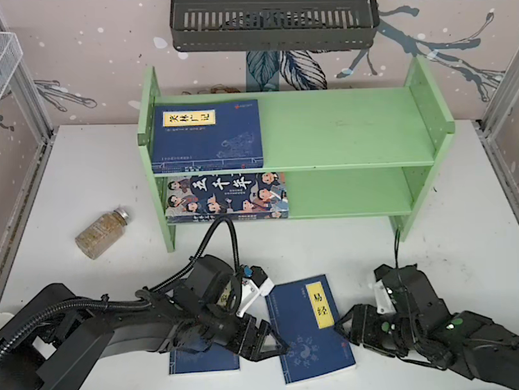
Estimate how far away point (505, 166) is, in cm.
119.6
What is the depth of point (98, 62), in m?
1.108
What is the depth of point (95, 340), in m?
0.465
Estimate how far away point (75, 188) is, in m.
1.100
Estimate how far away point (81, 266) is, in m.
0.978
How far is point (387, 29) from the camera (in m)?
1.063
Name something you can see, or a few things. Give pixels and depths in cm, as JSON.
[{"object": "black hanging wire basket", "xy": [207, 16], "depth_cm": 95.3}]
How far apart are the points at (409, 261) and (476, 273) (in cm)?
13.6
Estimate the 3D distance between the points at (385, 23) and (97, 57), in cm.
66.8
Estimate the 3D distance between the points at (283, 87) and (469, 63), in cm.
45.0
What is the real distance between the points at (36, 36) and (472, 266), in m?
1.080
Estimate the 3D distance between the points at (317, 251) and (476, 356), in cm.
42.6
